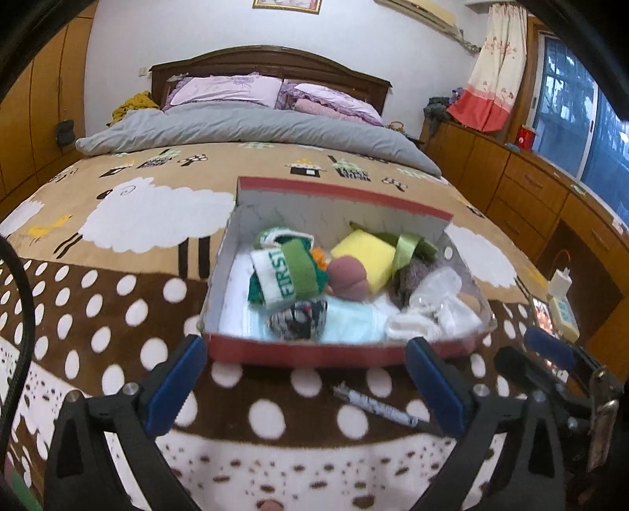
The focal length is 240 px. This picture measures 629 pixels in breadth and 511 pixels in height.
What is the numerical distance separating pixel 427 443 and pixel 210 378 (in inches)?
7.46

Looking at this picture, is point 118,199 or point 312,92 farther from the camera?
point 312,92

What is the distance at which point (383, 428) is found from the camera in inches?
6.10

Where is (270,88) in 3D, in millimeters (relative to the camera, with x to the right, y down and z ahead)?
(-214, -1134, 1194)

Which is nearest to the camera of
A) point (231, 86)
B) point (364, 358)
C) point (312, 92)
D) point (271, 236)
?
point (364, 358)

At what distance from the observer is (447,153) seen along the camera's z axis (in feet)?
5.220

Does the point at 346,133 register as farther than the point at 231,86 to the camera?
No

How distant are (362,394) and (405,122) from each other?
2463 mm

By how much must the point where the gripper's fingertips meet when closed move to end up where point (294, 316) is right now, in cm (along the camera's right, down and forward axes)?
(-0.7, -0.1, 3.5)

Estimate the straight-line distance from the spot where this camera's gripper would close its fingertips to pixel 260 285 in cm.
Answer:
7.8

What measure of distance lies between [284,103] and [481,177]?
1443 mm

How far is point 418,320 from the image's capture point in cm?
17.0

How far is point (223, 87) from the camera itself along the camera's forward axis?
1.095 metres

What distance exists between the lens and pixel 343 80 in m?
1.587

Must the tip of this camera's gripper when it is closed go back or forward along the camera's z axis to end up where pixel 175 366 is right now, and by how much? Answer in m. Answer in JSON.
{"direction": "back", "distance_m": 0.051}

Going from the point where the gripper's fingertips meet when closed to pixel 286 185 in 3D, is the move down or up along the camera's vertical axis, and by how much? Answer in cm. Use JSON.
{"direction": "up", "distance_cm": 12.5}

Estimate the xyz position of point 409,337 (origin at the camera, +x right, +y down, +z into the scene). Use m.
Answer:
(0.083, 0.054, 0.171)

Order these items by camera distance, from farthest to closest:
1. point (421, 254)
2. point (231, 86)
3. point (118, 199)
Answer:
point (231, 86)
point (118, 199)
point (421, 254)

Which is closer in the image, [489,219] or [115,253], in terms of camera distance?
[115,253]

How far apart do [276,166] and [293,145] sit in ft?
1.013

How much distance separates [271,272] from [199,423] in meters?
0.134

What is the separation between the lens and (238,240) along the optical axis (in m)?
0.287

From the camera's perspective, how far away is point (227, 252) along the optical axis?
0.232 m

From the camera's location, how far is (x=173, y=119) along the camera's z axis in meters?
0.788

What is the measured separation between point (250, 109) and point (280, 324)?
1.091 meters

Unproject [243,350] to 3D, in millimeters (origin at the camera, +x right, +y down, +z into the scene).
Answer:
(-44, 59, 163)

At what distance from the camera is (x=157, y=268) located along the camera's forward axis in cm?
24.0
